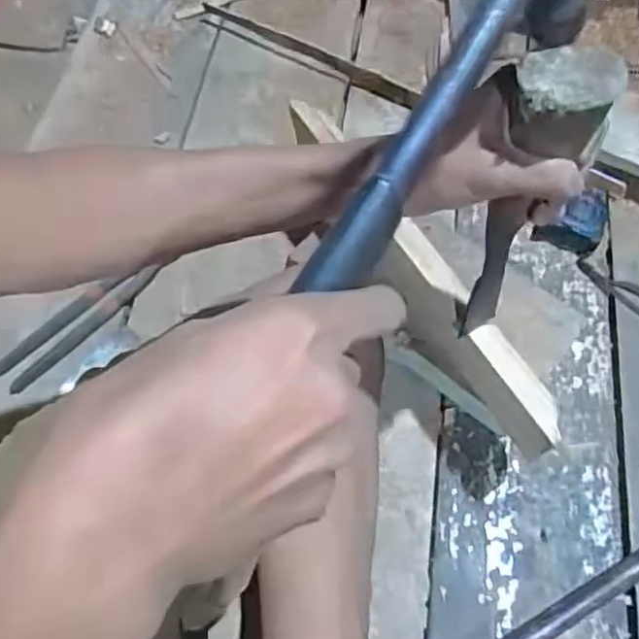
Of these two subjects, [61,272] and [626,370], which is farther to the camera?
[626,370]

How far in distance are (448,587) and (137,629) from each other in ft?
1.472

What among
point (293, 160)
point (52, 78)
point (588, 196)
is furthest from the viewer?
point (52, 78)

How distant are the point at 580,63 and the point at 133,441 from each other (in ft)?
0.836

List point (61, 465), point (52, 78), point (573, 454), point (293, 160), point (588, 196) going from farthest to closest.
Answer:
point (52, 78) > point (588, 196) > point (573, 454) > point (293, 160) > point (61, 465)

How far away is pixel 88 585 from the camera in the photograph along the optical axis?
0.183 metres

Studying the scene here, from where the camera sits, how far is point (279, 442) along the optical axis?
20.2 cm

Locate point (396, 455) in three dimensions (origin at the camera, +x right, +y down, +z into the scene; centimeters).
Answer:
(7.5, 13.0, 62.9)

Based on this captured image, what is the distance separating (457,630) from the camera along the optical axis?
0.568 meters

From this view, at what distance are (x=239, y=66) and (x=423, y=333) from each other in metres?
0.468

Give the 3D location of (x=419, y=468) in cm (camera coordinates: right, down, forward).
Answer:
(9.6, 14.2, 62.6)

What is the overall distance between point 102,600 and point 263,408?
0.217ft

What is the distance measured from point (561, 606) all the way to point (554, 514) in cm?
8.1

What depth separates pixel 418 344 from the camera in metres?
0.611

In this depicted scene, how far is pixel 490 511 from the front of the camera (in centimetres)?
61.2

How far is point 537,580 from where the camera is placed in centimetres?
58.4

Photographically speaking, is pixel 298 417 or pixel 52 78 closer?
pixel 298 417

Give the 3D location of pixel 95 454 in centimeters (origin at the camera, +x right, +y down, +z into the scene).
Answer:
(-6.2, 3.7, 18.8)

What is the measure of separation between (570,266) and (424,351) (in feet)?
0.749

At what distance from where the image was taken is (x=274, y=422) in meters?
0.201

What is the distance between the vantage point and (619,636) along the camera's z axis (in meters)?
0.565

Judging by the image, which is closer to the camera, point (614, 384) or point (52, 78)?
point (614, 384)

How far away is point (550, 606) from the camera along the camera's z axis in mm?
570
